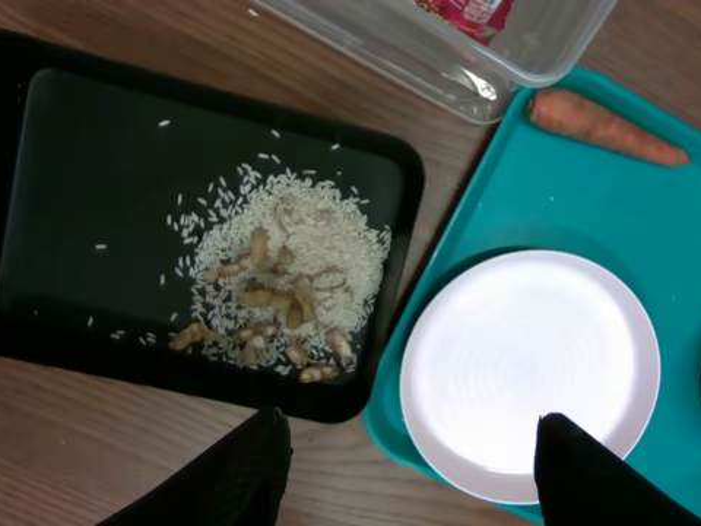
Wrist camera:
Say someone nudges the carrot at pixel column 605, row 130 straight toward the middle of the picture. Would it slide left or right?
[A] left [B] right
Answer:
A
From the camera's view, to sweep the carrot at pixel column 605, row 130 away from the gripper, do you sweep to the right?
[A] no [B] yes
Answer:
B
